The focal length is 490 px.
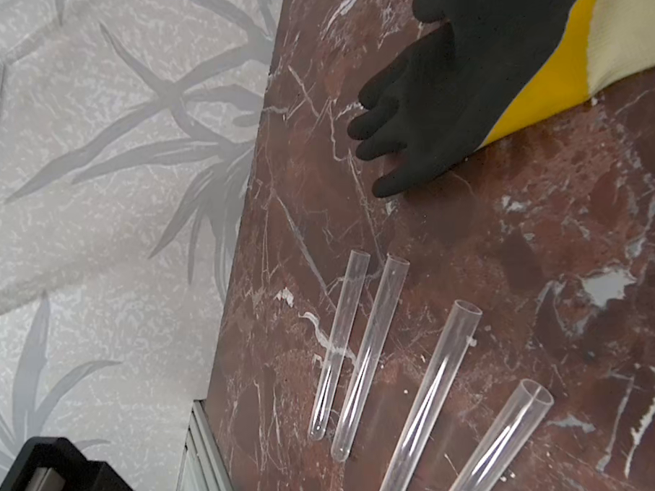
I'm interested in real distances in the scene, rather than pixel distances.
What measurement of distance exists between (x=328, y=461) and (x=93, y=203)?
1.600ft

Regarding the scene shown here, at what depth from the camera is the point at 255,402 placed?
1.782ft

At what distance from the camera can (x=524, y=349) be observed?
240 millimetres

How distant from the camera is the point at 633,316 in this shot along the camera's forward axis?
198 millimetres

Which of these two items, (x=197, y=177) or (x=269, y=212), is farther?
(x=197, y=177)

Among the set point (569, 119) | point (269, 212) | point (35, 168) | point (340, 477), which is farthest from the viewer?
point (35, 168)

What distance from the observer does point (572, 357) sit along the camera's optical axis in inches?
8.59

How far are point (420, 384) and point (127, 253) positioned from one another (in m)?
0.54

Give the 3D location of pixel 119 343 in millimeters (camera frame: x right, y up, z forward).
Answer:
(-317, -139, 718)

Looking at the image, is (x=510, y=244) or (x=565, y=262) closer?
(x=565, y=262)

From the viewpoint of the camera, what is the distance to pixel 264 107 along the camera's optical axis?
0.67 m

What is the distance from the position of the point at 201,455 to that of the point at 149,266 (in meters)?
0.27

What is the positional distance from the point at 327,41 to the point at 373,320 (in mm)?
292

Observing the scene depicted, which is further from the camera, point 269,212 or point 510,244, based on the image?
point 269,212

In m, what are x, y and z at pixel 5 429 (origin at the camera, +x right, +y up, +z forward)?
(-0.470, -0.251, 0.675)

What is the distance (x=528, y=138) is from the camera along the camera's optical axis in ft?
0.85

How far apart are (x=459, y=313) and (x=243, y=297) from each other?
41.7cm

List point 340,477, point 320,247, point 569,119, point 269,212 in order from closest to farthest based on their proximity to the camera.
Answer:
1. point 569,119
2. point 340,477
3. point 320,247
4. point 269,212

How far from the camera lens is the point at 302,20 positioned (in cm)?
58.5

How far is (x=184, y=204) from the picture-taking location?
2.355 feet

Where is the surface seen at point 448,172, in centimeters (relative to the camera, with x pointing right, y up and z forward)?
(7.4, 4.2, 31.1)

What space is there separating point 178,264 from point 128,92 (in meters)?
0.24

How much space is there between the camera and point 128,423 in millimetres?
746
